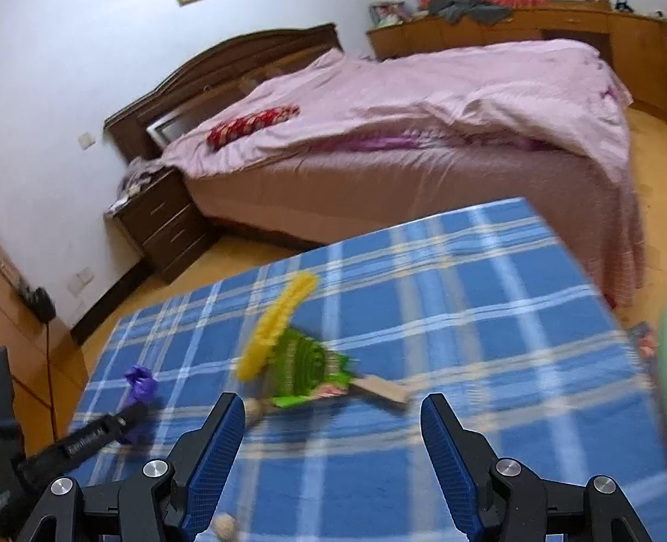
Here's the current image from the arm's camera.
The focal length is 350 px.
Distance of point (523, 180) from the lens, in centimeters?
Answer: about 62.1 centimeters
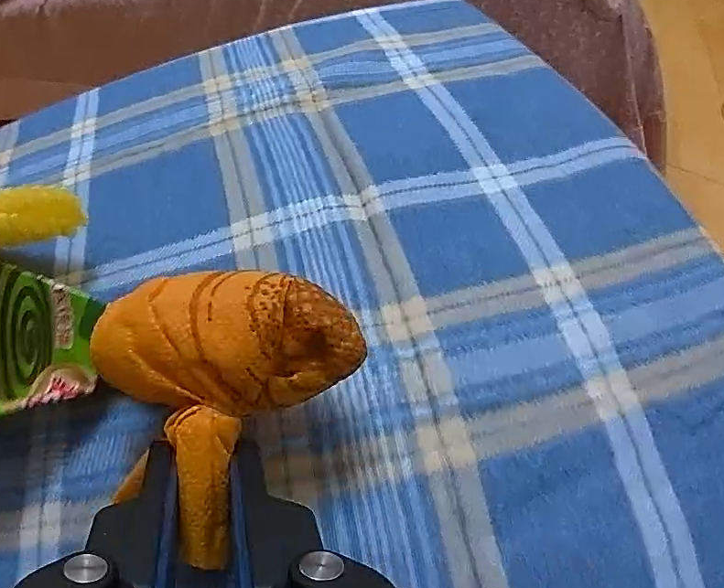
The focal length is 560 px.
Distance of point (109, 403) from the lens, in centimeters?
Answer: about 14.4 centimeters
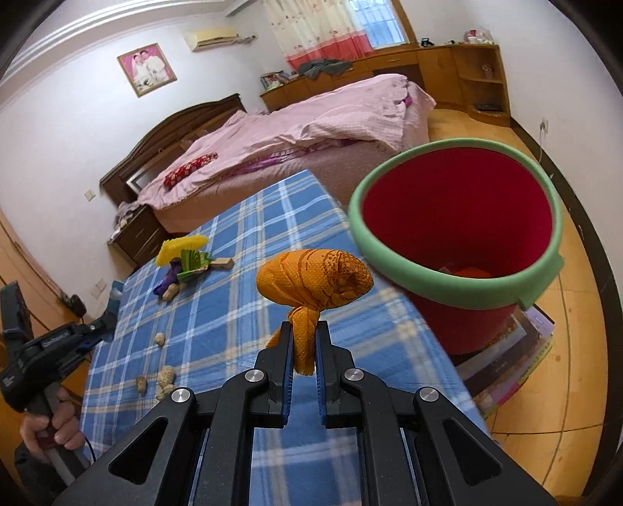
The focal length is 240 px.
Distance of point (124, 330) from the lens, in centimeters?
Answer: about 34.0 centimeters
